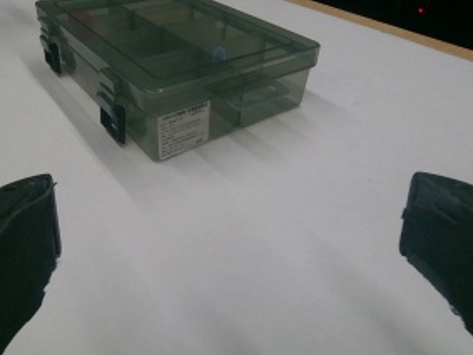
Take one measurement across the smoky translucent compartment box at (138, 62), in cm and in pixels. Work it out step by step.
Actual span: about 19.4 cm
Edges: (40, 24), (272, 115)
Span in the image = sqrt((272 - 40)^2 + (115 - 24)^2) = 249 px
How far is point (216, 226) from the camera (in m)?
0.176
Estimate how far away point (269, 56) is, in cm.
22.7
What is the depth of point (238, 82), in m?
0.212
